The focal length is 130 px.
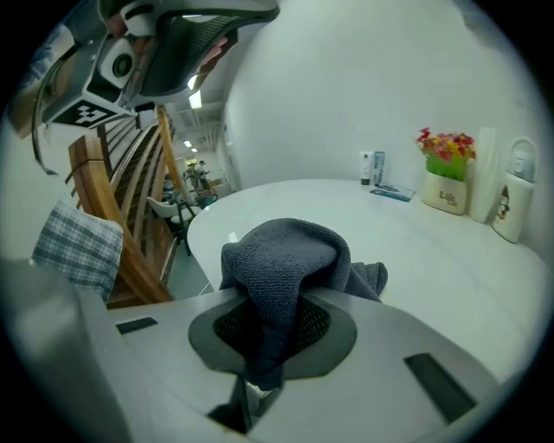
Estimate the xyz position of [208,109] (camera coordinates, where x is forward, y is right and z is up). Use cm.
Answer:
(240.8, -172.5, 269.6)

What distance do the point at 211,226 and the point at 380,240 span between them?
1.099 feet

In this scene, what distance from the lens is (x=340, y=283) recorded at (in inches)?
3.69

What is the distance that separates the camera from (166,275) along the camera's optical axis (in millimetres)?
1052

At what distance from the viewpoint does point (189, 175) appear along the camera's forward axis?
9.988 feet

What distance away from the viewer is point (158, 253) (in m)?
1.079

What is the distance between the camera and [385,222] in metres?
0.204

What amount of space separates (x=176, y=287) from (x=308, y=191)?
1408 millimetres

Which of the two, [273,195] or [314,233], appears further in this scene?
[273,195]

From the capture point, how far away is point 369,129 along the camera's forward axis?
370 mm

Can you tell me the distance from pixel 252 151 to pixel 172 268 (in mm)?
1682

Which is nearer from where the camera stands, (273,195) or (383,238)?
(383,238)

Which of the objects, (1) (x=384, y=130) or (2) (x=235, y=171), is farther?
(2) (x=235, y=171)

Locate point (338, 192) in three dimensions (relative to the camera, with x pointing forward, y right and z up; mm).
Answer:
(376, 185, 82)

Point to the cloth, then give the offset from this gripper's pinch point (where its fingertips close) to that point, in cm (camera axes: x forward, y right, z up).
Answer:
(290, 252), offset (-2.3, 1.5, 3.1)

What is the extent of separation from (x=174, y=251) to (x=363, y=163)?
2022mm

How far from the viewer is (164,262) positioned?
113.7 centimetres

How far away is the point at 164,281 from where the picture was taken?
0.968 meters
